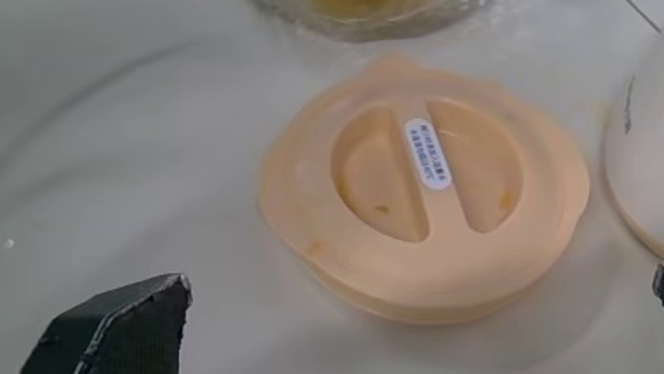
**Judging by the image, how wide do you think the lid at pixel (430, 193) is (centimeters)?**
I'd say 13 centimeters.

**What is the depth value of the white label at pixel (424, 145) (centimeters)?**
Estimated at 29 centimeters.

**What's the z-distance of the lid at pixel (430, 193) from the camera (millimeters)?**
It's 277 millimeters away.

